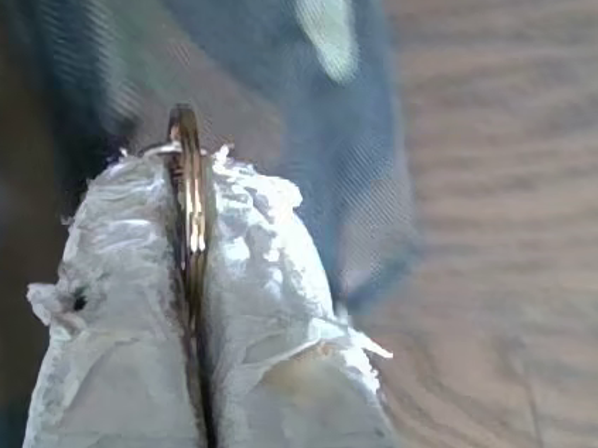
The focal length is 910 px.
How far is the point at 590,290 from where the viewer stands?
29.4 cm

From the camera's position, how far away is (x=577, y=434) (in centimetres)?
31.3

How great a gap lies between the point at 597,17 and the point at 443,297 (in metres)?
0.097

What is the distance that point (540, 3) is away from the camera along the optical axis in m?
0.269

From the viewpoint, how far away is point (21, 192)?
16.0 cm

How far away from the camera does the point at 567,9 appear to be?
10.55 inches

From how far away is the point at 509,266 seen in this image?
0.300 m

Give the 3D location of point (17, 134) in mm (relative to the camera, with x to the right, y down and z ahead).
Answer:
(-50, -16, 156)

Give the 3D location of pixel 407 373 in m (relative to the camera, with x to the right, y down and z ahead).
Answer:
(0.035, 0.052, 0.326)

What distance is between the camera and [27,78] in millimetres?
152

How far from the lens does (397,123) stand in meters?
0.289

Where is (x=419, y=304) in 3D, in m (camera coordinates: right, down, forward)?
(0.038, 0.027, 0.315)

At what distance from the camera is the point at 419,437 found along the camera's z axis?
13.14 inches
